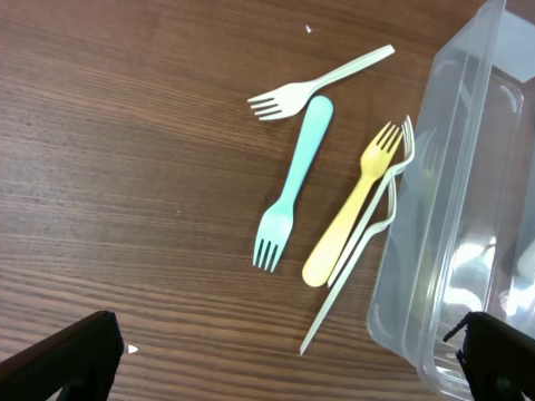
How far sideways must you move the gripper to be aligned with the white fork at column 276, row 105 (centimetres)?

left by 1.3cm

